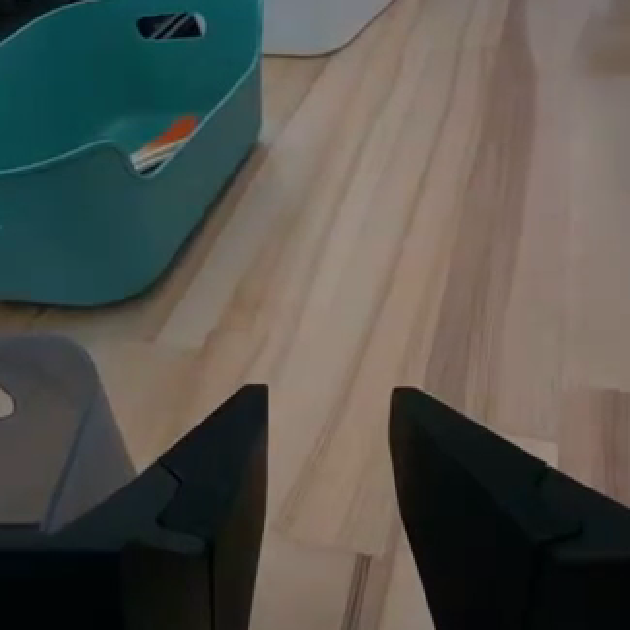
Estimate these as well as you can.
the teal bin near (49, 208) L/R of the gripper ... left
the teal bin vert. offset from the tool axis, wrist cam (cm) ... 1.1 up
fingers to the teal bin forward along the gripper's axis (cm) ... 14.2
